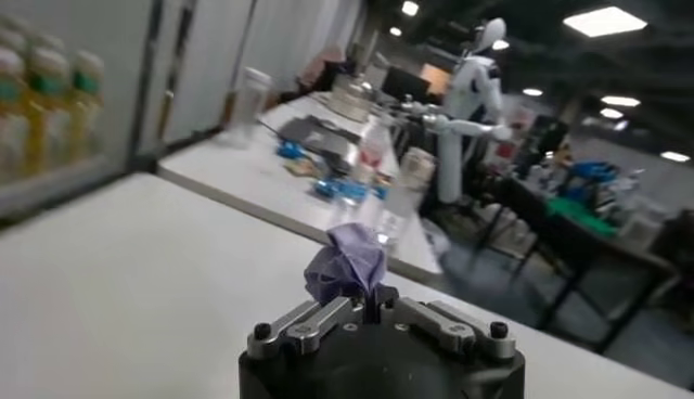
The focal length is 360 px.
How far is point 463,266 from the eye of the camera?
9.776ft

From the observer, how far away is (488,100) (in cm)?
203.2

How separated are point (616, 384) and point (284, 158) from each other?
2.853 ft

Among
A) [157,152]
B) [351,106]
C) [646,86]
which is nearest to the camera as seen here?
[157,152]

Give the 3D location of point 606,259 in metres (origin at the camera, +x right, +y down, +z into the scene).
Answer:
(1.579, 0.331, 2.156)

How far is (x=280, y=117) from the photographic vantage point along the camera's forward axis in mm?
1520

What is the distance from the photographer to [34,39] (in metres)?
0.569

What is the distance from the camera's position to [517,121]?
5025 millimetres

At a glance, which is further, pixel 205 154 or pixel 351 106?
pixel 351 106

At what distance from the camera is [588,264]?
2.119m

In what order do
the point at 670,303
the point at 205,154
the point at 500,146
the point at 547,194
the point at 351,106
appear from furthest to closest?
the point at 500,146, the point at 670,303, the point at 547,194, the point at 351,106, the point at 205,154

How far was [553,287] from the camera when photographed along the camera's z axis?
3313 millimetres

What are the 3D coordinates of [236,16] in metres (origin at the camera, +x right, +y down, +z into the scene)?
(-0.790, -1.347, 2.542)

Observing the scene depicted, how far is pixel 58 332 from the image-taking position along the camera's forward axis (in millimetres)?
307

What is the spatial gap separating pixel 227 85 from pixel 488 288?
262.3 cm

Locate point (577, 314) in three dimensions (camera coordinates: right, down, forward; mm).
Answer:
(1883, 897, 2900)

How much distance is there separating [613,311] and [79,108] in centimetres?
299.3

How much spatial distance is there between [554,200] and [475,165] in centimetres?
121.9

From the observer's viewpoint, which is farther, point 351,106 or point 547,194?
point 547,194

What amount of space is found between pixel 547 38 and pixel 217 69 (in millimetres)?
6213

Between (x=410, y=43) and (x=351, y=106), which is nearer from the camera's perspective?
(x=351, y=106)

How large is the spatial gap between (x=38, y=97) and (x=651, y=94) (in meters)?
8.260

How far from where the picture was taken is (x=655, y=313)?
3.796 meters
